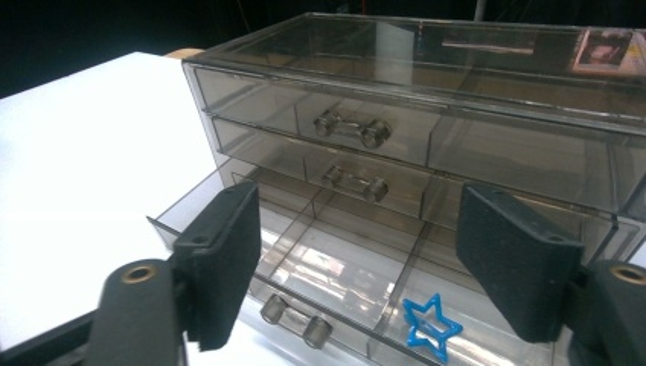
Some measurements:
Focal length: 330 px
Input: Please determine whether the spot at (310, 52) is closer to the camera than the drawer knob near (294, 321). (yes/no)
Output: No.
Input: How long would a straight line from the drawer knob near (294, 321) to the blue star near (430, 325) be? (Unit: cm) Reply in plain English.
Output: Measured point to point, the drawer knob near (294, 321) and the blue star near (430, 325) are 6.5 centimetres apart.
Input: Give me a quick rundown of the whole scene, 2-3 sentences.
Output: A smoky see-through plastic drawer unit sits on a white table against a dark background. Its lowest drawer is pulled open, and a blue star-shaped outline lies in the right part of it. Two dark gripper fingers reach in from the left and right edges of the frame.
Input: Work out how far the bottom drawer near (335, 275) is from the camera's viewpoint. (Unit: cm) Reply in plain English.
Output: From the viewpoint of this photo, the bottom drawer near (335, 275) is 19.2 centimetres away.
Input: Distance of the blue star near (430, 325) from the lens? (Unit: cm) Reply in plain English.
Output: Measured from the camera, the blue star near (430, 325) is 15.8 centimetres away.
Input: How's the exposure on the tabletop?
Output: Very bright, nearly blown out
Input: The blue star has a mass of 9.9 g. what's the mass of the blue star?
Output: 9.9 g
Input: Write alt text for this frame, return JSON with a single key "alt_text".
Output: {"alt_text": "Wrist camera view of a smoky transparent drawer unit on a white table, with the lowest drawer pulled open and a blue star outline inside, between two dark gripper fingers."}
